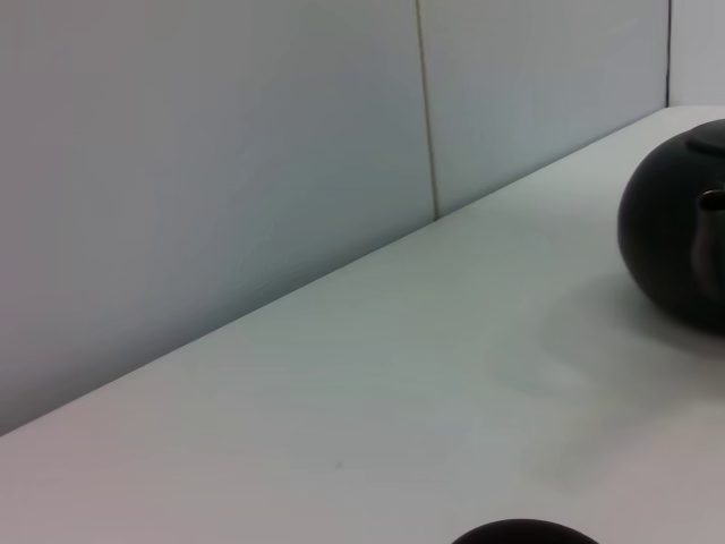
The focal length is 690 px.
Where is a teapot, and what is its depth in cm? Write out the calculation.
Position in the image: (673, 201)
Endpoints: (671, 138), (671, 315)
Size in pixels = 315 - 138 = 177 px
Real size ≈ 8.6 cm
Depth = focal length × real size / size in pixels = 690 × 8.6 / 177 = 33.5 cm
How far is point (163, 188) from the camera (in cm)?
38.4
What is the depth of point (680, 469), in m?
0.251
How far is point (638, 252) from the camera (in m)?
0.330
